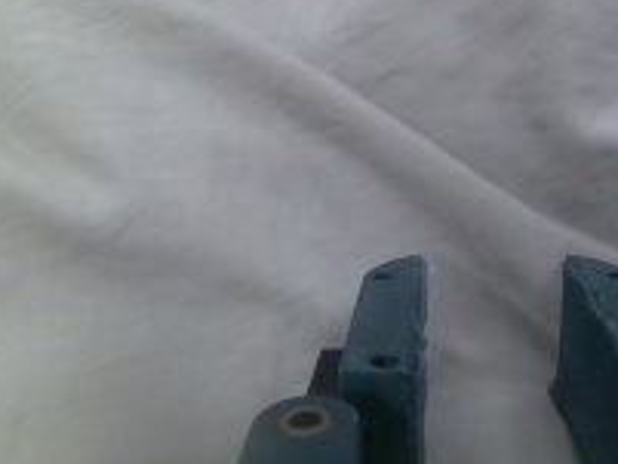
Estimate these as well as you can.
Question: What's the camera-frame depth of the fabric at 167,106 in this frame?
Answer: ~14.2 cm

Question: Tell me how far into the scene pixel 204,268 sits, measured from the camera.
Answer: ~11.3 cm

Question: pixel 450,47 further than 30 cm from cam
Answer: No

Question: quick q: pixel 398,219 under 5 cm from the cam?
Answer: No

